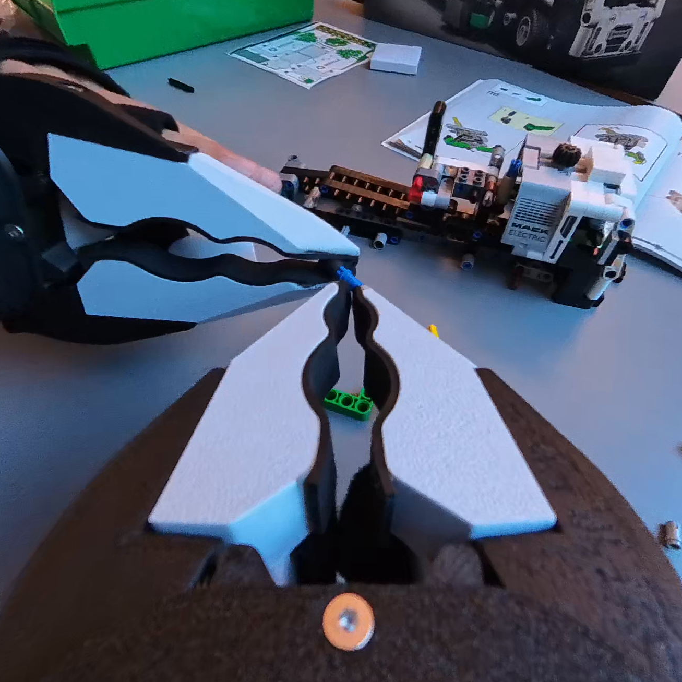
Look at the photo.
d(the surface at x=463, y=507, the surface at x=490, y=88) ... 46 cm
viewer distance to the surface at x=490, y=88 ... 41 cm
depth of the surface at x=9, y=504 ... 17 cm
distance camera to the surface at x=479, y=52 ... 47 cm
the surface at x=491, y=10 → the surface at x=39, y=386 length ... 54 cm
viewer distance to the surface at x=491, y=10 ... 44 cm
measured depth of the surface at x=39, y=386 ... 20 cm
